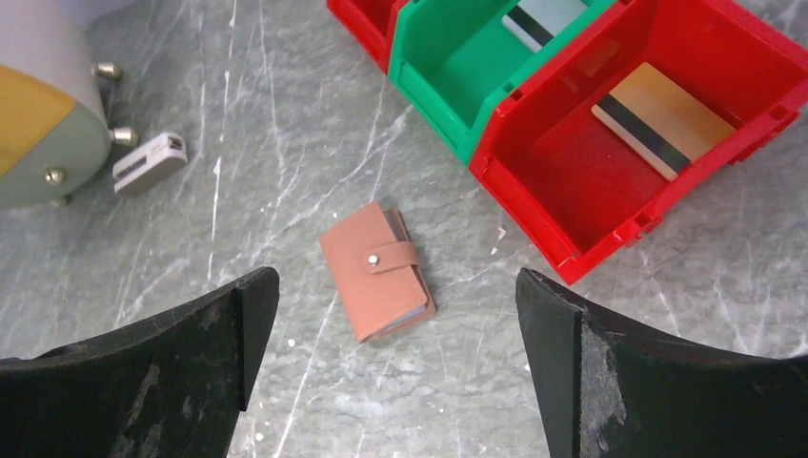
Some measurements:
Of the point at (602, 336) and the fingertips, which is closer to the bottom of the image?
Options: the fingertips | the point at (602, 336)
the point at (602, 336)

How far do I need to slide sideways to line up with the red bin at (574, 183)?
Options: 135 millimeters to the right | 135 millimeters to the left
135 millimeters to the right

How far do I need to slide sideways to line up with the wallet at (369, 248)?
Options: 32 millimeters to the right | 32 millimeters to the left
32 millimeters to the left

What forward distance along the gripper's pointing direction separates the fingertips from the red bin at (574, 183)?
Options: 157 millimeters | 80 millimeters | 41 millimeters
157 millimeters

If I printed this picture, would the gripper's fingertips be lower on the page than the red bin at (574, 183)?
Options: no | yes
yes

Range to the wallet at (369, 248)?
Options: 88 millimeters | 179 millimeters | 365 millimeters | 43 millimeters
365 millimeters

